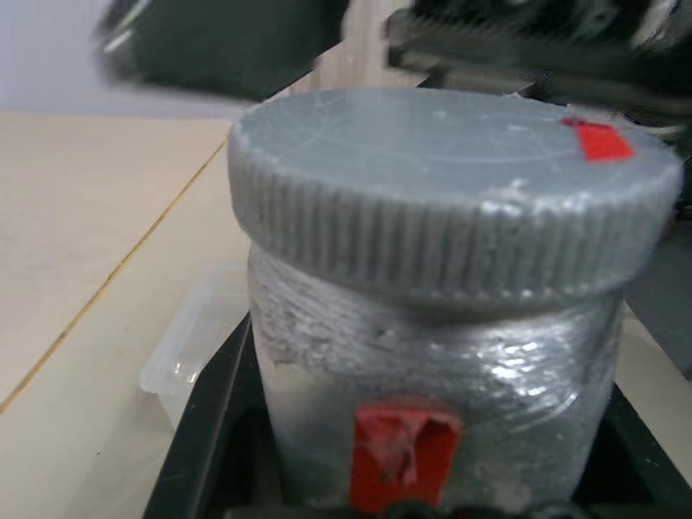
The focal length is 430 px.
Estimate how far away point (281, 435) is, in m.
0.061
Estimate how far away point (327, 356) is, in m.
0.057
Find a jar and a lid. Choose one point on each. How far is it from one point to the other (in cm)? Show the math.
Jar: pixel (446, 254), depth ≈ 4.9 cm
Lid: pixel (462, 197), depth ≈ 4.7 cm
Difference across the image ≈ 0.6 cm
Depth difference = 4.9 - 4.7 = 0.2 cm
Total distance = sqrt(difference across the image^2 + depth difference^2) = sqrt(0.6^2 + 0.2^2) = 0.6 cm
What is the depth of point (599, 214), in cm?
4.8
